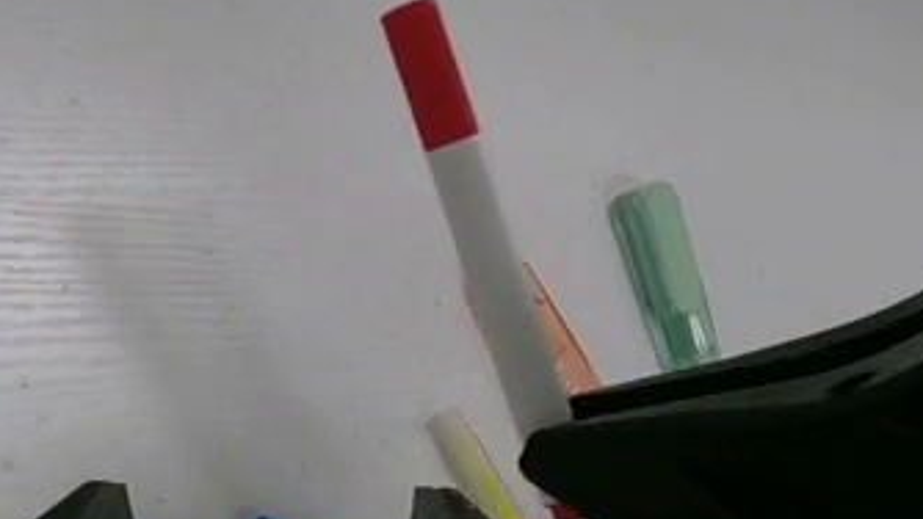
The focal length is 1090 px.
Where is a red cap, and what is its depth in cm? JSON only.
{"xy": [421, 48], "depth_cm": 22.1}
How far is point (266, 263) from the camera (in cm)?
29.7
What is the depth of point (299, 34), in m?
0.318
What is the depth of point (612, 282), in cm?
38.5
